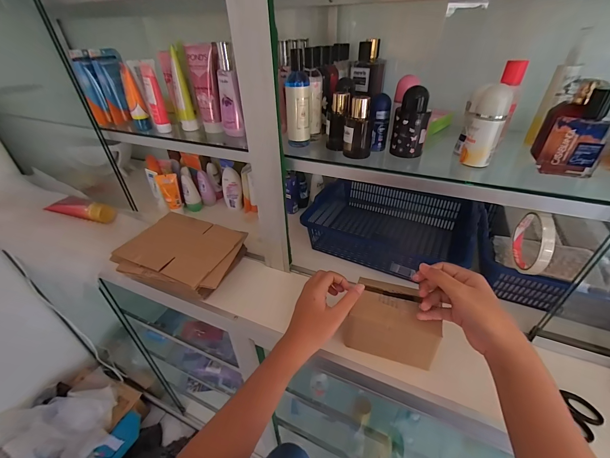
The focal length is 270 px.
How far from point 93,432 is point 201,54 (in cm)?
142.3

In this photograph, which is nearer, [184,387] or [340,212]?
[340,212]

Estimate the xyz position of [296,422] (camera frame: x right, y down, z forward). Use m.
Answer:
(-0.034, 0.778, 1.100)

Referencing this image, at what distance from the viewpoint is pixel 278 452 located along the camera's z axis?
745 millimetres

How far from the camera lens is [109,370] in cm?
121.3

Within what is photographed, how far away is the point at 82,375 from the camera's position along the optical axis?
1.16 m

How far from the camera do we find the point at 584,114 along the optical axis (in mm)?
345

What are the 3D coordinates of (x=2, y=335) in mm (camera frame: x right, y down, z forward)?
(-991, 349, 896)

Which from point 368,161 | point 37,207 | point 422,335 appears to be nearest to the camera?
point 422,335

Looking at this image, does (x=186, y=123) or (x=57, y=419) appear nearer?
(x=186, y=123)

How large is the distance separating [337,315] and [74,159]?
114.5cm

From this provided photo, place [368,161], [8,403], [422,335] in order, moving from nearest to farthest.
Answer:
[422,335] → [368,161] → [8,403]

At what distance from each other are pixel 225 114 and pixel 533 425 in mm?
630

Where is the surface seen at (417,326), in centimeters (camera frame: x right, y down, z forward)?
(15.8, 13.6, 38.4)

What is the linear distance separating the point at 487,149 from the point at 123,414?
1.54m

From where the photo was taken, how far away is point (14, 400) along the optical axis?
1.04 m

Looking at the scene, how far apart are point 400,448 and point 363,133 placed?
130.8cm

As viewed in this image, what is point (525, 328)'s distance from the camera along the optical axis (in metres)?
0.46

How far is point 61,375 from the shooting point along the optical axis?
3.779 ft

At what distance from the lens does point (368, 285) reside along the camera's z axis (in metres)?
0.43

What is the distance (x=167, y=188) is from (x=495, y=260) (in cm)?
77.1

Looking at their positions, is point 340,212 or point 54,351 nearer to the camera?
point 340,212

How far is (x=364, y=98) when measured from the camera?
41.1cm
